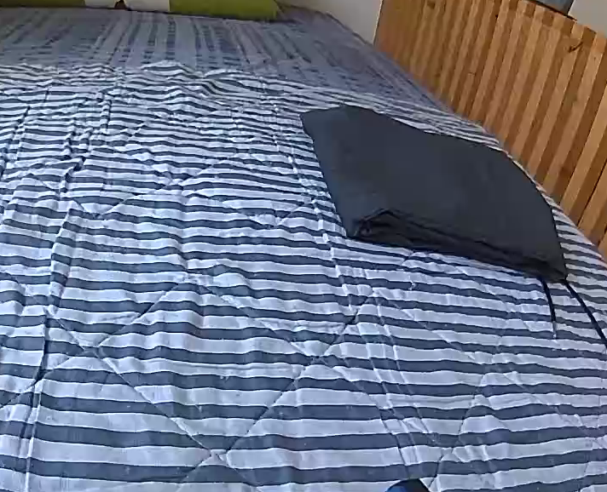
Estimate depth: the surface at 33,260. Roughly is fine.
Approx. 338 millimeters
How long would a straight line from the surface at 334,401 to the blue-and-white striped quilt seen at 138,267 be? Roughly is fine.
Approx. 163 millimeters
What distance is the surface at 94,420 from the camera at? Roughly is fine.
Approx. 248 millimeters
